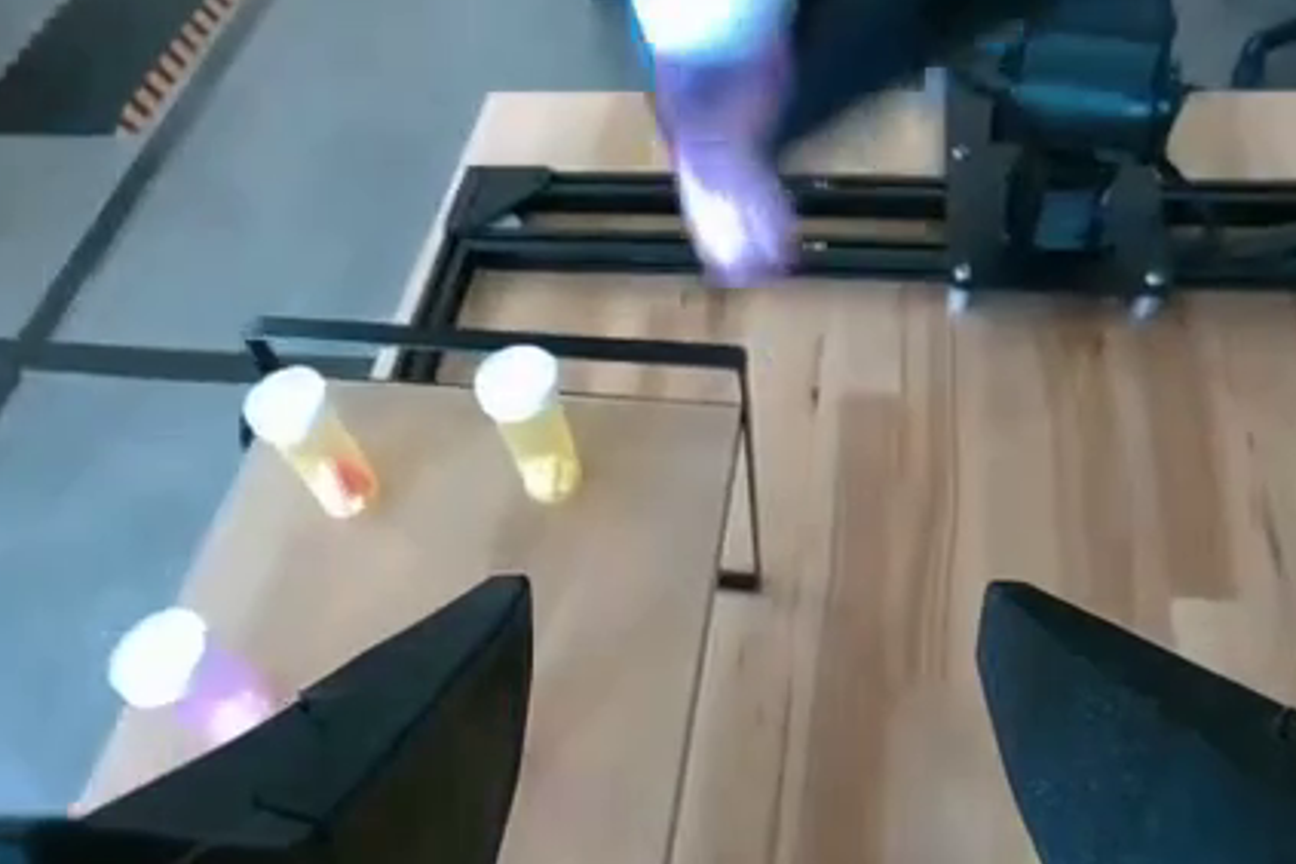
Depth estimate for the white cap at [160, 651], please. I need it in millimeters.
284 millimeters.
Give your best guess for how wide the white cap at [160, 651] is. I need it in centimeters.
That'd be about 2.4 centimeters.
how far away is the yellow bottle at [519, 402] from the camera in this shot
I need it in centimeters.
It's 32.2 centimeters away.
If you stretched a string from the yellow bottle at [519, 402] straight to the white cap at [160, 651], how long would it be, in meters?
I get 0.128 meters.
